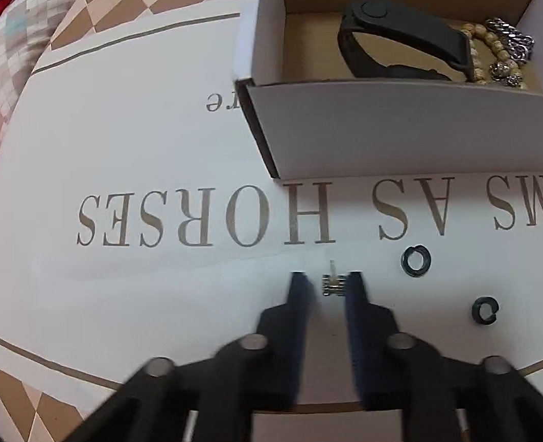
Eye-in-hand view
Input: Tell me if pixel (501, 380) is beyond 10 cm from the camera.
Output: no
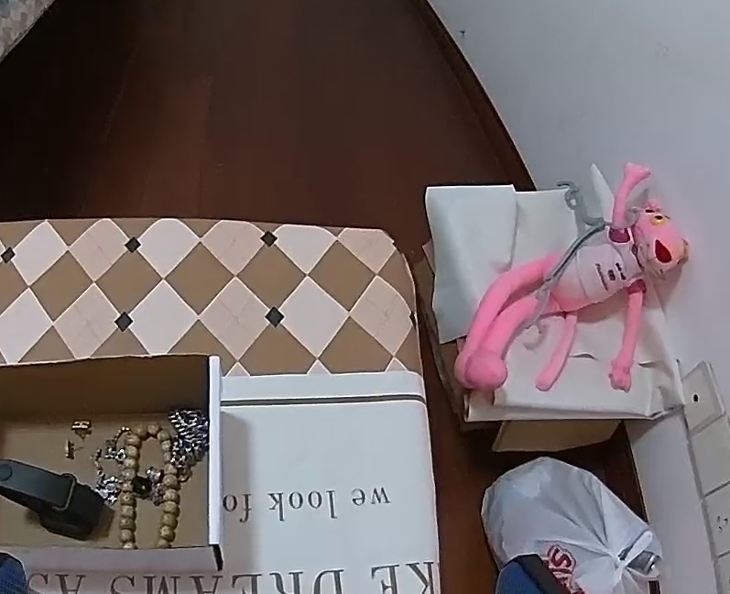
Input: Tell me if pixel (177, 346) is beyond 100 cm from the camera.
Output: no
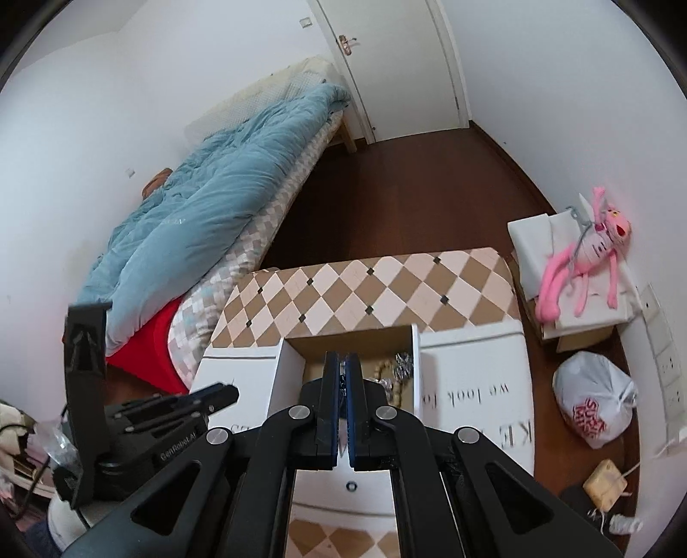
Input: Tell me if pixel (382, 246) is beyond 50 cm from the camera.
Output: yes
